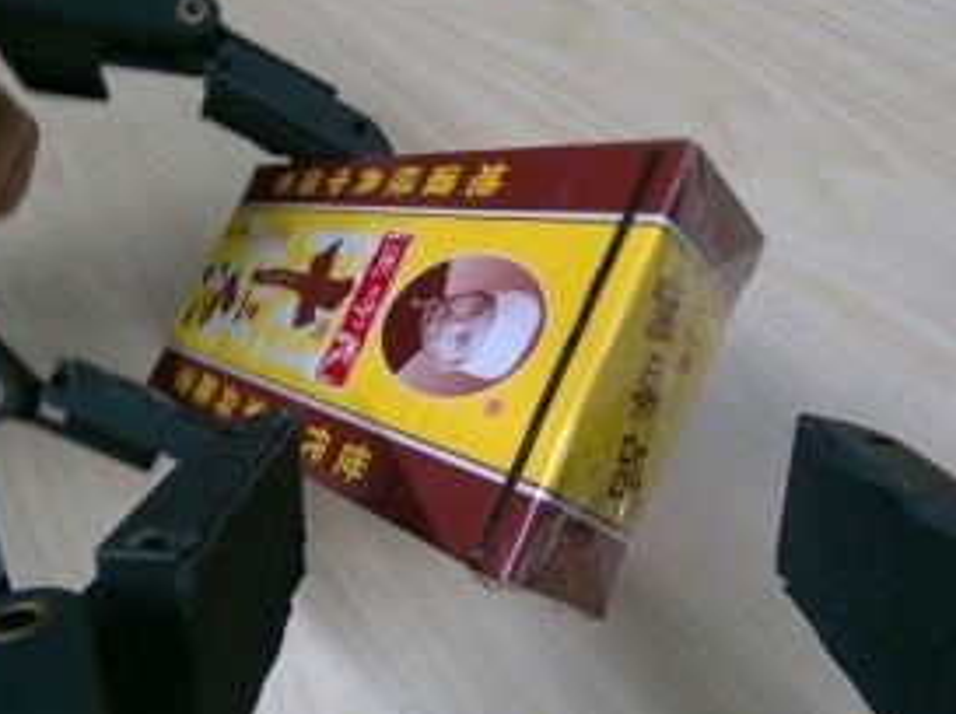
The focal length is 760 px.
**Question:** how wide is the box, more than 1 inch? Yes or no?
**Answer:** yes

